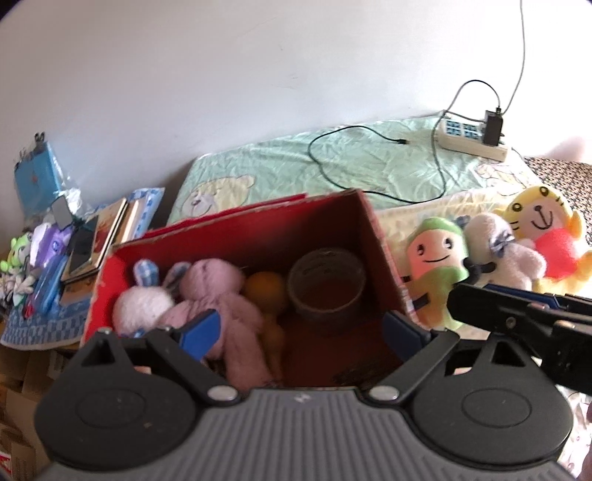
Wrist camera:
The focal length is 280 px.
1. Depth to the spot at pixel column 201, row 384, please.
2.4 inches
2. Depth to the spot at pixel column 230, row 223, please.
10.5 inches
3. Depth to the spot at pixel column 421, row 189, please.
16.9 inches
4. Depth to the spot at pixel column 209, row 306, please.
9.6 inches
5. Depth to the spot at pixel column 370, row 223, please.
9.1 inches
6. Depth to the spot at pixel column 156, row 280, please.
11.5 inches
